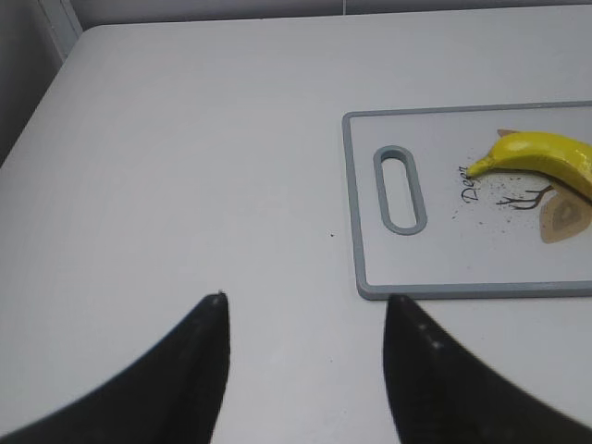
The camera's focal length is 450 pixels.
The banana at pixel <541, 157> lies ahead of the gripper tips, along the gripper axis, by 12 in.
For alignment with the banana at pixel <541, 157>, the direction of travel is right.
In the pointing direction, the distance still to close between the jaws and the cutting board at pixel <356, 232> is 11 in.
